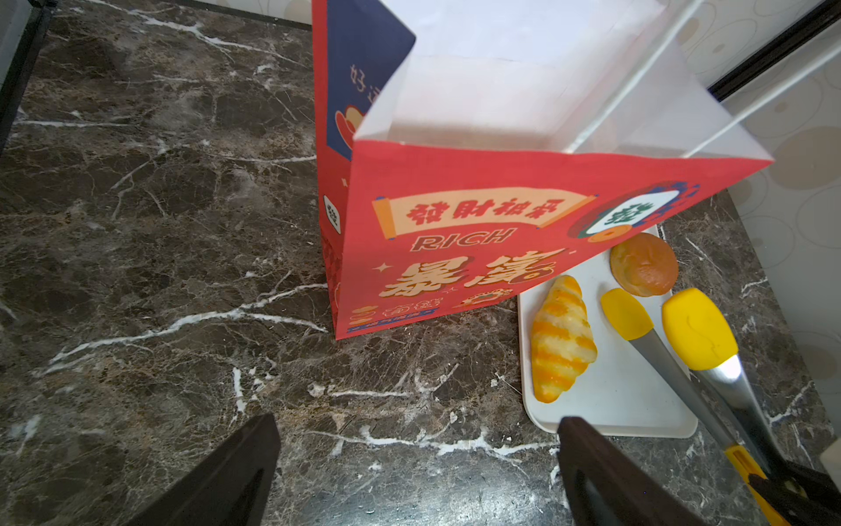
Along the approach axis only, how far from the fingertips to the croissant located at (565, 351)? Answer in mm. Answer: Around 199 mm forward.
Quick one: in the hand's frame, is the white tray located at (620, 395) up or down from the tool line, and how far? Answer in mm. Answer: You'd move 240 mm down.
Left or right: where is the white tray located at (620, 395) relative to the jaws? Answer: Hmm, right.
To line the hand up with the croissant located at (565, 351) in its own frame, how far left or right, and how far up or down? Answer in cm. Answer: The gripper should go 17.3 cm to the right and 15.4 cm down.
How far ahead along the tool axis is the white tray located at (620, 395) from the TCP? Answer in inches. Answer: About 8.4 in.
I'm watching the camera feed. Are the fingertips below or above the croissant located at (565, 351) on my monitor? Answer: In the camera image, the fingertips are below the croissant located at (565, 351).
